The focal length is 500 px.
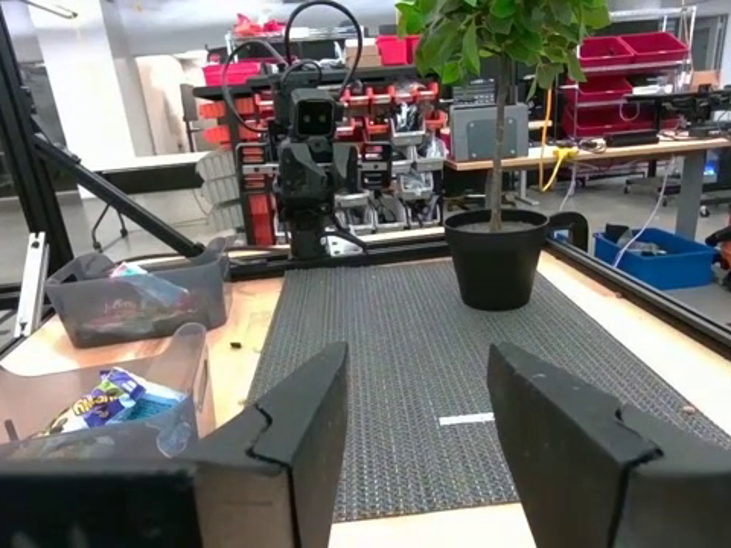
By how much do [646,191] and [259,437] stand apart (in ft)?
17.007

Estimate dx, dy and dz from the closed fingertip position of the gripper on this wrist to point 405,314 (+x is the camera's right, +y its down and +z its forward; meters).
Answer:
(0.037, 0.030, 0.493)

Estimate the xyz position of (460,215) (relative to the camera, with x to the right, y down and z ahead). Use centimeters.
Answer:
(12.5, -7.6, 64.5)

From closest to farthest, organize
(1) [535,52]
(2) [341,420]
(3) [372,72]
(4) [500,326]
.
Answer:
(2) [341,420], (1) [535,52], (4) [500,326], (3) [372,72]

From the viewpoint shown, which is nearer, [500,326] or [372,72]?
[500,326]

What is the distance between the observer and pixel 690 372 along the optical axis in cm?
42.3

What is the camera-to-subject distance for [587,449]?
6.7 cm

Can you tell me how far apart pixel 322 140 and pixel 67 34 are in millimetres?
4709

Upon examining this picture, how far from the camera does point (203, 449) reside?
61 mm

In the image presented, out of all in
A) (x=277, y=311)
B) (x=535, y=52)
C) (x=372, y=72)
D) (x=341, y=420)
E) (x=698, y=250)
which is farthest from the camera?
(x=698, y=250)

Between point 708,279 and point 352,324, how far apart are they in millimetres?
3259

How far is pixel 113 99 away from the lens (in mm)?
4341

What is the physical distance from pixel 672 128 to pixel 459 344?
3.486 metres

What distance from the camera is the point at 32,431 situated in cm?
42.1

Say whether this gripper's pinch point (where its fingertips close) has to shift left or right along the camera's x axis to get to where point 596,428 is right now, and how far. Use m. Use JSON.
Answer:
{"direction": "right", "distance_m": 0.019}

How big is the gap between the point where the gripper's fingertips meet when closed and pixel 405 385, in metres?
0.352

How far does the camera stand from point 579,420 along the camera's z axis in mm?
69

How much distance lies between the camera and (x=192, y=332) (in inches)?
16.30

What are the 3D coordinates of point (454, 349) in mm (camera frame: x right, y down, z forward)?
(92, 77, 506)

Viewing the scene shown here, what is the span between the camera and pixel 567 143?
2839 mm

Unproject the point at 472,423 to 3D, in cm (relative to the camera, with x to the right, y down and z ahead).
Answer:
(8.5, 11.8, 38.7)

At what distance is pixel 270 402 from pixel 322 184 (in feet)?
1.660

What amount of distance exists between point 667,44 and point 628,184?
4.316 ft

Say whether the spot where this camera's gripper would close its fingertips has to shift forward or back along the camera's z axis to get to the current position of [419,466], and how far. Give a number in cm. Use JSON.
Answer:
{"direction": "forward", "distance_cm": 24.0}

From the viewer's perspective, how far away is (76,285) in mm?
566

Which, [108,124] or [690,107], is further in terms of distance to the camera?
[108,124]

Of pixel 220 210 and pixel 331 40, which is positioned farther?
pixel 220 210
